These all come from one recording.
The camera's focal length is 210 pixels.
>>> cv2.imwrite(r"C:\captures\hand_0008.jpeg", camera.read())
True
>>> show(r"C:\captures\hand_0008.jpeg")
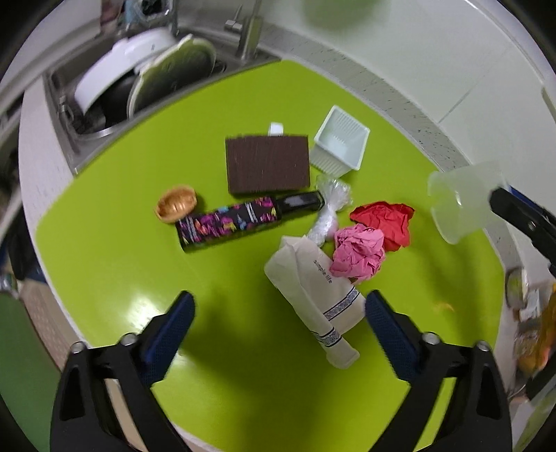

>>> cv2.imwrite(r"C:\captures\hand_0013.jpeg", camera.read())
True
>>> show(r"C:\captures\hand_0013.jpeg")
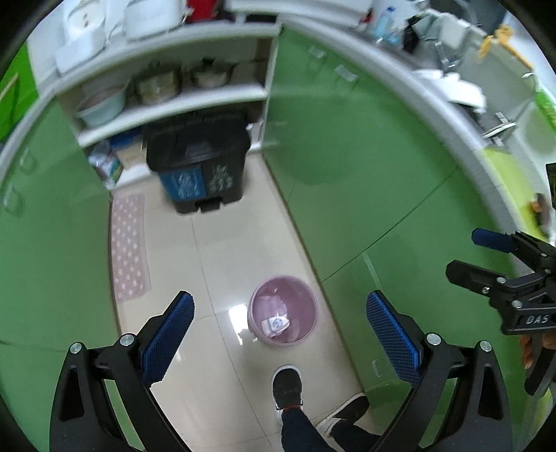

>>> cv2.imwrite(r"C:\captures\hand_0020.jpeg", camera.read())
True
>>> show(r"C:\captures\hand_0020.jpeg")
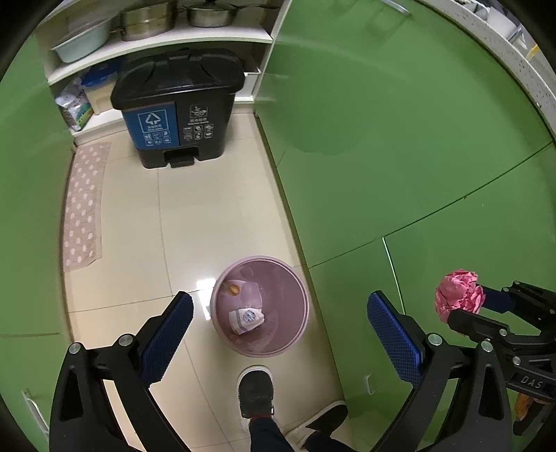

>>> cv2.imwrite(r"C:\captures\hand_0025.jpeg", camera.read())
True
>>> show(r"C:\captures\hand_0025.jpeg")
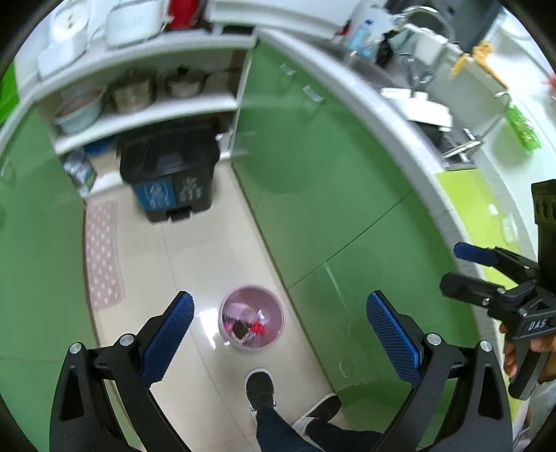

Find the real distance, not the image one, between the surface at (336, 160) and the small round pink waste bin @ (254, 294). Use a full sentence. From the surface at (336, 160) to the small round pink waste bin @ (254, 294) it is 50.6cm.
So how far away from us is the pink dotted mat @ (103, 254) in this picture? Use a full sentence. Relative to the camera, the pink dotted mat @ (103, 254) sits at a depth of 78.1cm.
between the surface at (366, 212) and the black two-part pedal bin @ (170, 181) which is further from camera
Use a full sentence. When the surface at (366, 212) and the black two-part pedal bin @ (170, 181) are compared by camera distance, the farther is the black two-part pedal bin @ (170, 181).
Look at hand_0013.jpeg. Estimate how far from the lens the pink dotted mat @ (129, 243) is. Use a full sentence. The distance from the camera to the pink dotted mat @ (129, 243) is 86.3cm.
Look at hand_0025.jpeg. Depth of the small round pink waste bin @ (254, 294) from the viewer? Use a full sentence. The z-distance from the camera to the small round pink waste bin @ (254, 294) is 71.3cm.
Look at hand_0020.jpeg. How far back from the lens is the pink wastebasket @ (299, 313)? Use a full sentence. The pink wastebasket @ (299, 313) is at a depth of 46.9cm.
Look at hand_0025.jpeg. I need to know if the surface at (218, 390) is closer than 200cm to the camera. yes
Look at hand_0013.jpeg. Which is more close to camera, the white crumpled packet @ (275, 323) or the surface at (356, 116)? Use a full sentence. Checking the white crumpled packet @ (275, 323) against the surface at (356, 116), the one with less depth is the surface at (356, 116).
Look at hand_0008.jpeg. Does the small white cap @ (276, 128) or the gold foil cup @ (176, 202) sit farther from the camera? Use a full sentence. In terms of distance to the camera, between the small white cap @ (276, 128) and the gold foil cup @ (176, 202) the larger belongs to the small white cap.
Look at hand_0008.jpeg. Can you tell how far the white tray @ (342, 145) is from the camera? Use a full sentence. The photo places the white tray @ (342, 145) at a depth of 24.4cm.
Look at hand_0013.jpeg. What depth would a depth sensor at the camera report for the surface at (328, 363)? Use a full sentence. The surface at (328, 363) lies at roughly 77.5cm from the camera.
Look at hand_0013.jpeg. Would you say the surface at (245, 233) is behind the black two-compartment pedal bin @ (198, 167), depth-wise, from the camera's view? yes
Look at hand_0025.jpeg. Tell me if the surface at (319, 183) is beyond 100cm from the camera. no
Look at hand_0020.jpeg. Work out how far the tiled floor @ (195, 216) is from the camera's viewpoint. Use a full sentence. The tiled floor @ (195, 216) lies at roughly 71.6cm from the camera.
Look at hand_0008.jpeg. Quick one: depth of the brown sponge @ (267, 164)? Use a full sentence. Relative to the camera, the brown sponge @ (267, 164) sits at a depth of 16.9cm.
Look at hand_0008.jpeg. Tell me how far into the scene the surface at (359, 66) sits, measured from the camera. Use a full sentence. The surface at (359, 66) lies at roughly 28.1cm from the camera.
